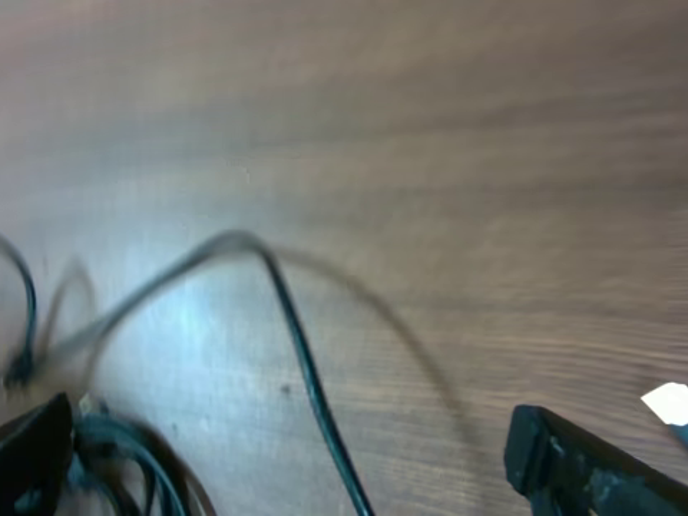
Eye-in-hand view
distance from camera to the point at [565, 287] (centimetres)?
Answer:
It's roughly 22.2 cm from the lens.
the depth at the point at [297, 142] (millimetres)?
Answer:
The point at [297, 142] sits about 297 mm away.
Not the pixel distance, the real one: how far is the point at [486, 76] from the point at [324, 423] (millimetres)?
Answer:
About 209 mm.
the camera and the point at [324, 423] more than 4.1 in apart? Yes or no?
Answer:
Yes
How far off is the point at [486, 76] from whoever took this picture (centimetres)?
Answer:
The camera is 27.1 cm from the point at [486, 76].
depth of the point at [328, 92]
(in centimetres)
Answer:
Somewhere near 30.3 cm.
